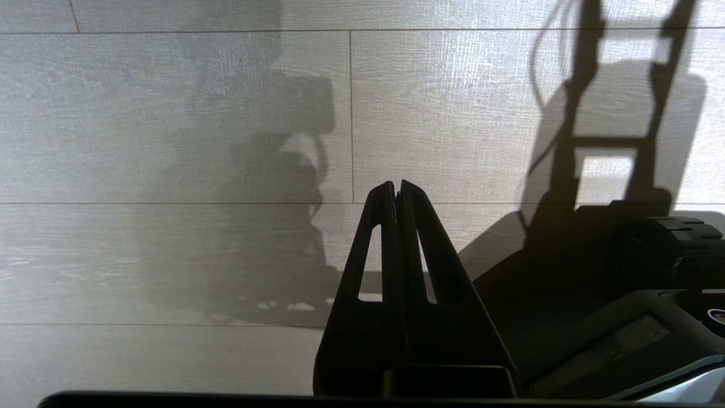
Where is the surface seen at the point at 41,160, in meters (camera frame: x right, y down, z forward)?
(-0.396, -0.056, 0.448)

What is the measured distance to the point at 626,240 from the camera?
0.435 metres

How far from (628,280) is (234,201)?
48.1 cm

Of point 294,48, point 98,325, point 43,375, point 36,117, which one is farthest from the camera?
point 43,375

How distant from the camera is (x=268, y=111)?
416 millimetres

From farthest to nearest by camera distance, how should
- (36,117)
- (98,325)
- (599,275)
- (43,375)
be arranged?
1. (43,375)
2. (98,325)
3. (599,275)
4. (36,117)

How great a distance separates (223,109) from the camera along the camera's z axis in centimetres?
41.6

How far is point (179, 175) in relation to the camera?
0.450 metres

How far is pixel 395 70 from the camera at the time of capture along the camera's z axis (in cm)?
39.5

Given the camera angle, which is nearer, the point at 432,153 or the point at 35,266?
the point at 432,153

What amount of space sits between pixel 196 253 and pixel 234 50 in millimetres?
266

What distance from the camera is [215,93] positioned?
0.409 metres

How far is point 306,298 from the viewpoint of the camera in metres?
0.519

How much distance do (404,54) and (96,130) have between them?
14.45 inches

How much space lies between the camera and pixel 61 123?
1.405ft

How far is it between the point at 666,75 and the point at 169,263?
25.07 inches

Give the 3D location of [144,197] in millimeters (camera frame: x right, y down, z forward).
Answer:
(-278, -11, 463)

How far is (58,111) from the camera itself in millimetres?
423

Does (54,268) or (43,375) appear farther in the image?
(43,375)

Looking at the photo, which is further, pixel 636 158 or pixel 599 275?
pixel 599 275

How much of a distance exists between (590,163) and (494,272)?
17.8 centimetres

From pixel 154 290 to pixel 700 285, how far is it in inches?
24.61

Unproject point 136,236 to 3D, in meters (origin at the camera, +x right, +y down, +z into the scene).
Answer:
(-0.304, 0.040, 0.487)
